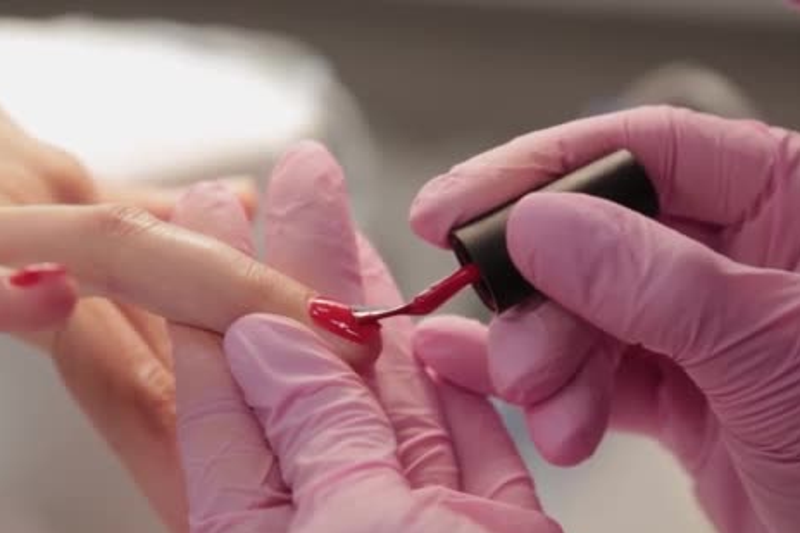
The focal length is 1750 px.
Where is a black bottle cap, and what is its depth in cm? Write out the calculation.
Pixel: (493, 223)
Opposite edges: (462, 264), (642, 166)
Span in the image = sqrt((642 - 462)**2 + (264 - 166)**2) = 205 px
True span ~ 3.3 cm
Depth = focal length * true span / span in the image = 1750 * 3.3 / 205 = 28.2 cm
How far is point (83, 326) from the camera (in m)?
0.328
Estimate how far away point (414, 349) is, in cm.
31.1
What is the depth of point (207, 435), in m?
0.283
